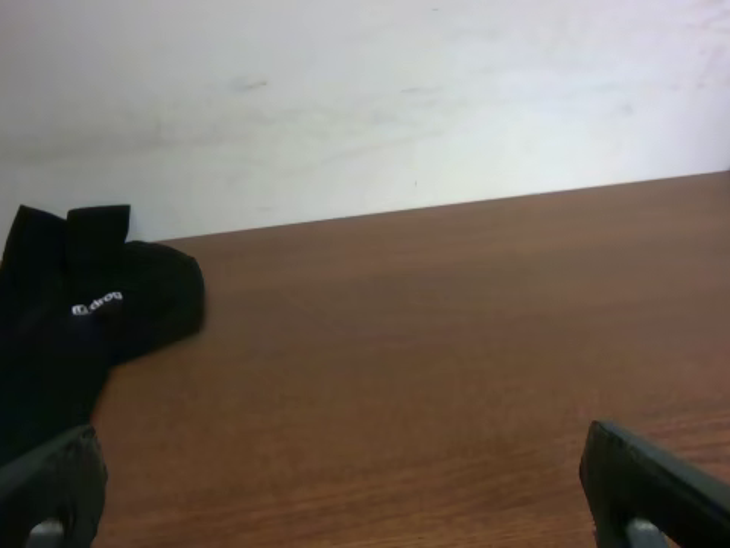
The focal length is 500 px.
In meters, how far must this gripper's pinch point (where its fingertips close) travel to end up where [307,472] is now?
0.220

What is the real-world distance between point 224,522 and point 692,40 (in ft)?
2.248

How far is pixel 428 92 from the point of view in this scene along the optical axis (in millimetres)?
569

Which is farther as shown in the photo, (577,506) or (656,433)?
(656,433)

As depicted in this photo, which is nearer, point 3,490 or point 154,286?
point 3,490

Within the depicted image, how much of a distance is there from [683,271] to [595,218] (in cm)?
13.0

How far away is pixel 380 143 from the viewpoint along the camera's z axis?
590 mm

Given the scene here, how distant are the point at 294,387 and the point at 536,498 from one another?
17.5 cm

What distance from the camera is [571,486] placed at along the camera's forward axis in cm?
28.0

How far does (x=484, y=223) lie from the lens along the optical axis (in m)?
0.584

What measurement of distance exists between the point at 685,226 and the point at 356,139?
14.68 inches

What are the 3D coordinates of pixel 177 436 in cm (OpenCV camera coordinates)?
(-12.7, 10.9, 32.6)

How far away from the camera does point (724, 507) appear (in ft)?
0.209

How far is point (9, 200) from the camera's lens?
0.563 m

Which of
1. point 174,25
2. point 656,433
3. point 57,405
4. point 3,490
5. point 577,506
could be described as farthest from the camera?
point 174,25

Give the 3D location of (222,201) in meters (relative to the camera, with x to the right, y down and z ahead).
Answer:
(-0.174, -0.088, 0.599)

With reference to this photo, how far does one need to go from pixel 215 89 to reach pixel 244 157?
81 millimetres

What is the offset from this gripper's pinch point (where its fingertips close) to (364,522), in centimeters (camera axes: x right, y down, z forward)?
(0.4, 10.1, 17.1)

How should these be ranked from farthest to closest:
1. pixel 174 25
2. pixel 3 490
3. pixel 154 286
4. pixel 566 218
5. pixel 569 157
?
pixel 569 157, pixel 566 218, pixel 174 25, pixel 154 286, pixel 3 490

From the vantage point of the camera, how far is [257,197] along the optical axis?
1.975ft

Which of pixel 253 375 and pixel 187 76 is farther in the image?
pixel 187 76

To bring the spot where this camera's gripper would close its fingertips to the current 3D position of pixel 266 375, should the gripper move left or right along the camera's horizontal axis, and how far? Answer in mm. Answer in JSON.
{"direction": "left", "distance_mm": 70}

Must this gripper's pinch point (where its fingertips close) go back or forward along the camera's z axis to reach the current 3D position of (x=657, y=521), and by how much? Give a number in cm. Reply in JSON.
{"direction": "back", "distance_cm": 1.9}

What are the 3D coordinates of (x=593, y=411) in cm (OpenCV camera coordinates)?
(14.9, 9.0, 32.5)

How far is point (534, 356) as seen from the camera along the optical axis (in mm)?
376

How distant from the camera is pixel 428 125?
1.927ft

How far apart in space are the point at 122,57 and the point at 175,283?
253 millimetres
